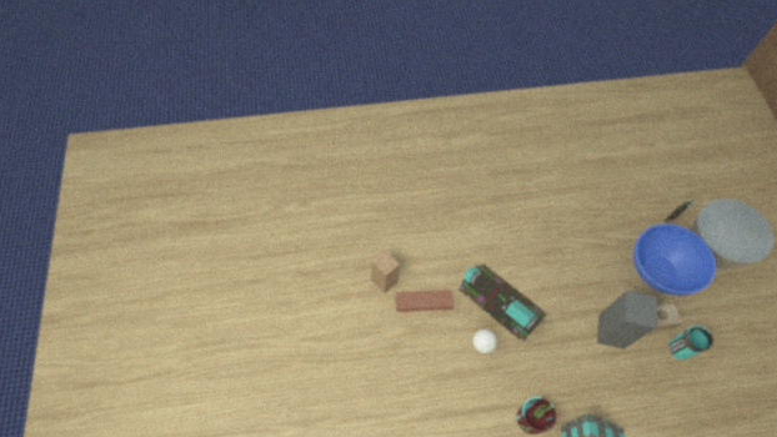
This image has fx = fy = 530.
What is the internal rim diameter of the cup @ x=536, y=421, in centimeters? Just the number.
5
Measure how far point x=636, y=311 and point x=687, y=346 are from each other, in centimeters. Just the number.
13
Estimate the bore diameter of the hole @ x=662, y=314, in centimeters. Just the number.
2
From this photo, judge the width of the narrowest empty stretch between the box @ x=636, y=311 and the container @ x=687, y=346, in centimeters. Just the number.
8
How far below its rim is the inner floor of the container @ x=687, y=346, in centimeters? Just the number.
6
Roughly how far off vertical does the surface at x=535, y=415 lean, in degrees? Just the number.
89
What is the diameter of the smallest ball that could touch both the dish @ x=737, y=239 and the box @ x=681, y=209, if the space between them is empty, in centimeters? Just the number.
2
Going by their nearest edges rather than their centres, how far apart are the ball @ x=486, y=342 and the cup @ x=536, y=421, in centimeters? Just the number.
10
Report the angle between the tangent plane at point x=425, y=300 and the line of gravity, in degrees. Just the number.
89
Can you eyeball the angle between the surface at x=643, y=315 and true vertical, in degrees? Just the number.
90
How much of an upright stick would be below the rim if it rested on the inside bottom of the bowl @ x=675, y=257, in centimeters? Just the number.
6
